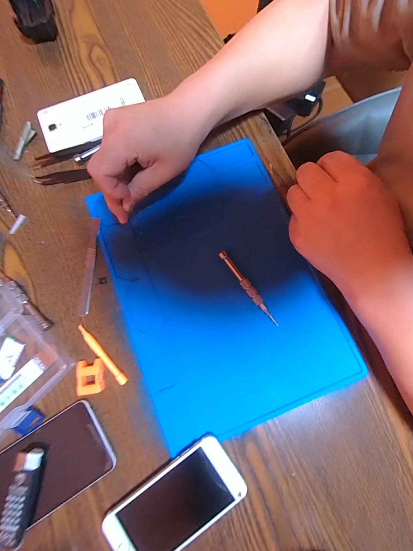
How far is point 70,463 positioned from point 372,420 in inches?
12.65

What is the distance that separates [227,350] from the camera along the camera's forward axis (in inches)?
10.53

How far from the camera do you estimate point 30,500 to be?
0.22 metres

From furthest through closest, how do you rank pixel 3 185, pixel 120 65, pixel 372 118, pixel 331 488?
pixel 372 118 > pixel 120 65 > pixel 3 185 > pixel 331 488

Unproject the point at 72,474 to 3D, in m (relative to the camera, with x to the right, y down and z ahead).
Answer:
(-0.137, 0.204, 0.236)

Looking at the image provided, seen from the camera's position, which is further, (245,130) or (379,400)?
(245,130)

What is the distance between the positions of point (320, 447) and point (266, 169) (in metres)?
0.33

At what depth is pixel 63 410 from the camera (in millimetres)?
247

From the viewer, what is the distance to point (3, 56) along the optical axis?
34.7cm

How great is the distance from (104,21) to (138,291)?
0.43m

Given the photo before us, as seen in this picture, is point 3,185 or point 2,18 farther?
point 2,18

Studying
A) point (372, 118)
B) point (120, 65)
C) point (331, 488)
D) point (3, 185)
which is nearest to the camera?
point (331, 488)

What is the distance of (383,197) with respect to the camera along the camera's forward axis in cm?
18.4

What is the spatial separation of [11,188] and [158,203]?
198mm

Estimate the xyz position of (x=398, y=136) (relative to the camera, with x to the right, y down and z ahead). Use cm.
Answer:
(18.1, -13.1, 21.7)

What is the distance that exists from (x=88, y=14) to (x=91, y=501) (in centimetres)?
65.7

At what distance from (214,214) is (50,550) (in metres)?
0.39

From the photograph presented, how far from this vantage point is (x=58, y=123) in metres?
0.31

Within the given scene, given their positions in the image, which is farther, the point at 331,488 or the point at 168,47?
the point at 168,47

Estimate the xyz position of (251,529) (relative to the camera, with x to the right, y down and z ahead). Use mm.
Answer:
(44, 252, 229)

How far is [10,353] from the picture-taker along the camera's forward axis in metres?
0.26

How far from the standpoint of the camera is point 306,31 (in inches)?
9.77

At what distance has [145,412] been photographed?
0.815 feet
